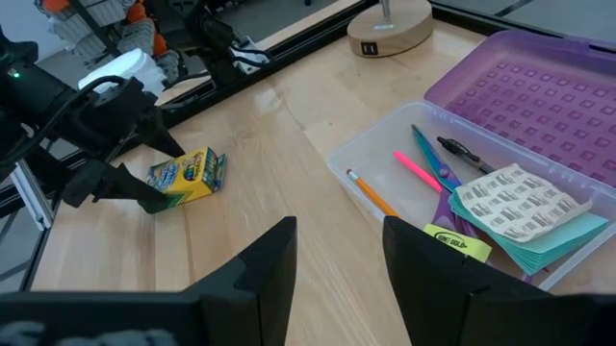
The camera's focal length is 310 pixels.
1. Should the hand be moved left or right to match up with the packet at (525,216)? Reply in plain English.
I'm going with right.
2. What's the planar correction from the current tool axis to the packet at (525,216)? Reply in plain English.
In the gripper's frame, pointing the fingers straight at the packet at (525,216) calls for a shift of 14.7 cm right and 5.3 cm down.
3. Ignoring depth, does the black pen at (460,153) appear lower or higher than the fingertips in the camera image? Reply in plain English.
In the camera image, the black pen at (460,153) appears higher than the fingertips.
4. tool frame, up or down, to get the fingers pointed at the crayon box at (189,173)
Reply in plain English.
The gripper should go down.
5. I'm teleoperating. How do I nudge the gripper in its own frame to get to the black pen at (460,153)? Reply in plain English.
The gripper should go 14.1 cm right, 3.4 cm down and 20.5 cm forward.
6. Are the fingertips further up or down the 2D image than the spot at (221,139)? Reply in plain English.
The fingertips are further down in the 2D image.
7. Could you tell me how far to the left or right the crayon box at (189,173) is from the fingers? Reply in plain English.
Should be 17.1 cm left.
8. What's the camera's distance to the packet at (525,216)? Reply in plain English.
Maybe 22.7 cm.
